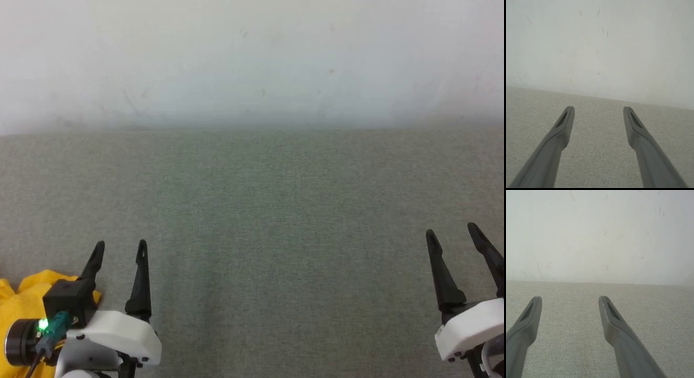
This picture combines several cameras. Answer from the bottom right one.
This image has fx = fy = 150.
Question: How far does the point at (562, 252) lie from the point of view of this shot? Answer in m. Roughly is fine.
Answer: 0.53

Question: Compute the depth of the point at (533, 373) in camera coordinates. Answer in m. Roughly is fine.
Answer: 0.20

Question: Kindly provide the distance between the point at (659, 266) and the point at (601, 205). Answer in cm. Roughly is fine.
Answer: 33

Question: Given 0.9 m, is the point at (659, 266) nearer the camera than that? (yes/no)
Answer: Yes

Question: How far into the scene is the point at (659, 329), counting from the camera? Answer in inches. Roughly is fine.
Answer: 12

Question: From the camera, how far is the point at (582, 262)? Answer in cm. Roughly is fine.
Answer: 56

